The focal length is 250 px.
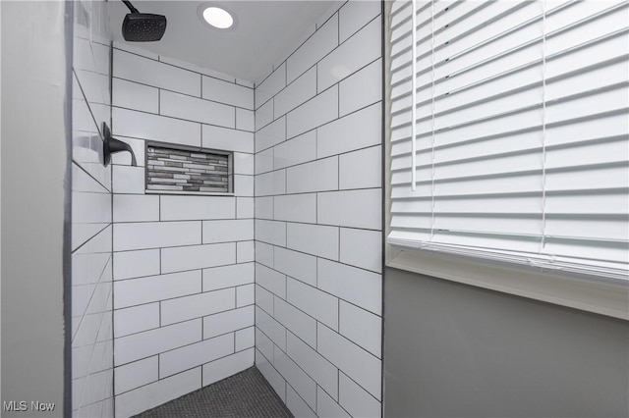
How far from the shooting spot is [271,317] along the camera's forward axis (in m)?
1.40

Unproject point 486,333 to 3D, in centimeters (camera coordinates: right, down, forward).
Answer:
(39, 28, 57)

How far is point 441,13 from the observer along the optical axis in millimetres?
627

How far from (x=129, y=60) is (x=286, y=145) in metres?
0.84

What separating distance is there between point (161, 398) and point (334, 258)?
3.90 feet

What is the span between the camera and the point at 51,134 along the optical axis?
30 cm

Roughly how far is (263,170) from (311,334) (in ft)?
2.95

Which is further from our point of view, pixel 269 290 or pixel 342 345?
pixel 269 290

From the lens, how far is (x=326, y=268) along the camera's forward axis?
3.30ft

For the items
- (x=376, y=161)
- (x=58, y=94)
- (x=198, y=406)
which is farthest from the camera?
(x=198, y=406)

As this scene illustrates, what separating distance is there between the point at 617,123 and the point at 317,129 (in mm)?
828

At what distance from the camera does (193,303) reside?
4.50 feet

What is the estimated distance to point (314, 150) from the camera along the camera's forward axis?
1072 millimetres

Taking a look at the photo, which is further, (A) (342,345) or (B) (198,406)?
(B) (198,406)

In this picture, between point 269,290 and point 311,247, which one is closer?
point 311,247

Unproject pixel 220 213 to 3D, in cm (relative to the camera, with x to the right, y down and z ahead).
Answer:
(-54, 3, 145)

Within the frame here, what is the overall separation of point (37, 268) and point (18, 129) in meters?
0.16

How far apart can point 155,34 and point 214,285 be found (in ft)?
3.90

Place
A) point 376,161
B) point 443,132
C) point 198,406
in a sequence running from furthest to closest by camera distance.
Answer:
point 198,406
point 376,161
point 443,132

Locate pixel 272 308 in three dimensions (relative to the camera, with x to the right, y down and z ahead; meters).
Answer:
(-0.23, 0.55, 1.39)

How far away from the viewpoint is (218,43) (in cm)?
120

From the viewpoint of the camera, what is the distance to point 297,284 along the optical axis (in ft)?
3.89

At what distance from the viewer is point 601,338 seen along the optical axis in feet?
1.39
